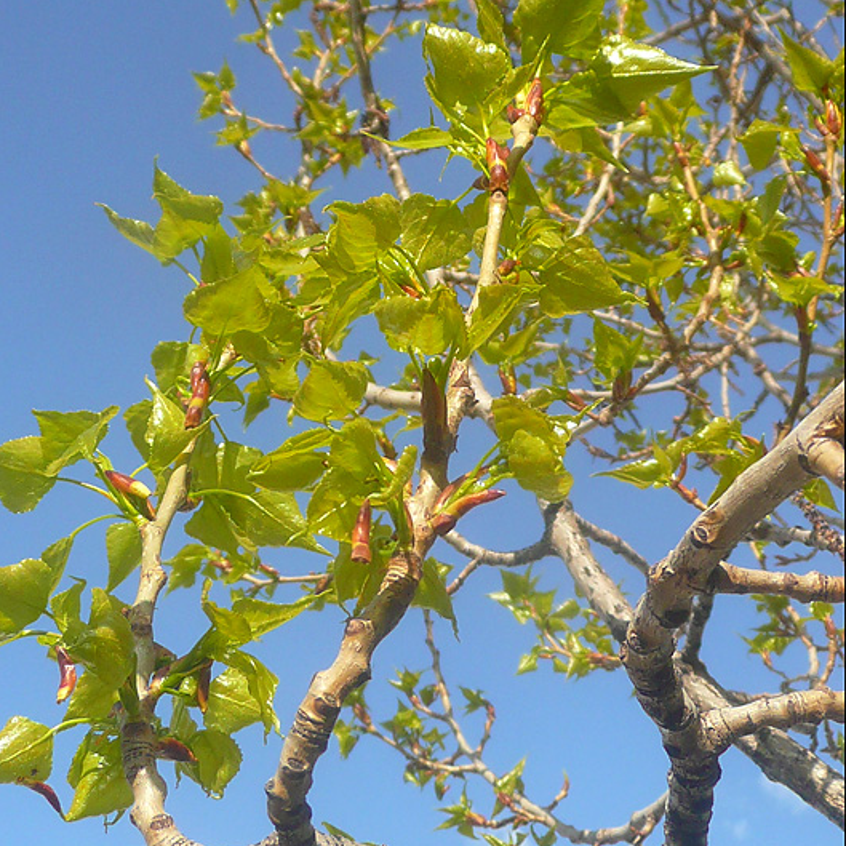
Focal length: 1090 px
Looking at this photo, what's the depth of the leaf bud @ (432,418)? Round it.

29 centimeters

